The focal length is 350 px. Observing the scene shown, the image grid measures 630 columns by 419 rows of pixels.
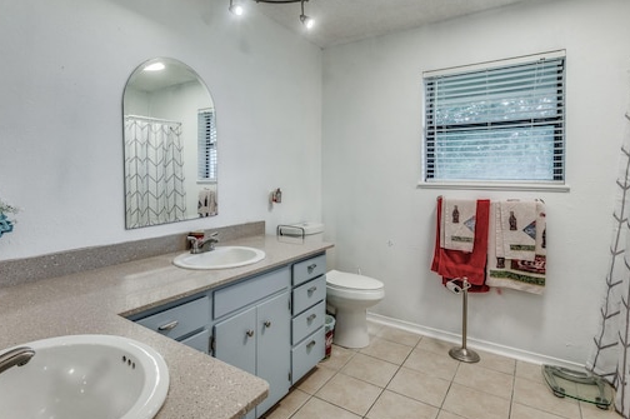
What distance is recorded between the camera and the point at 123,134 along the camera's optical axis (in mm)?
1670

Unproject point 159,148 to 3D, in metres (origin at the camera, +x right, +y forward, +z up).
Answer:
(-0.86, 1.86, 0.34)

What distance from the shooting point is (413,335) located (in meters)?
2.91

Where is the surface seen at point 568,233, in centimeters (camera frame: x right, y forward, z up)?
(164, 245, -15)

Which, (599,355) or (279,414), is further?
(599,355)

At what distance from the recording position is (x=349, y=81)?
10.2 ft

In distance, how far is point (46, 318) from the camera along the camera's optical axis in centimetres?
105

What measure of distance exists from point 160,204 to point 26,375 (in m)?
1.16

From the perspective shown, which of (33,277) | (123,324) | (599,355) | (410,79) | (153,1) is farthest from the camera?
(410,79)

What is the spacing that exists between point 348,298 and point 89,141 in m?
1.87

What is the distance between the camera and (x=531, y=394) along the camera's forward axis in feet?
7.28

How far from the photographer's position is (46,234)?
141 centimetres

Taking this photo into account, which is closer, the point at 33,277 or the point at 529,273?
the point at 33,277

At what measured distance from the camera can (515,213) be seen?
248cm

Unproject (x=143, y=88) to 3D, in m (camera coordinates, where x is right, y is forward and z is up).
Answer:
(-0.91, 1.74, 0.64)

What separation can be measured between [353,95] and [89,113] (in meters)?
2.17

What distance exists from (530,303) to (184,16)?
292cm

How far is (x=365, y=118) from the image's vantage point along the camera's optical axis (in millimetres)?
3054

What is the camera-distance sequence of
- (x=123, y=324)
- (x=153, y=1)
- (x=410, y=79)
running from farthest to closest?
(x=410, y=79) → (x=153, y=1) → (x=123, y=324)

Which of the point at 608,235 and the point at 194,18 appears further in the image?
the point at 608,235

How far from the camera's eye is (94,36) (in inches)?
59.8

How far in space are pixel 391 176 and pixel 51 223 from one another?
236cm

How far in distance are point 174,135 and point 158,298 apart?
1.03m
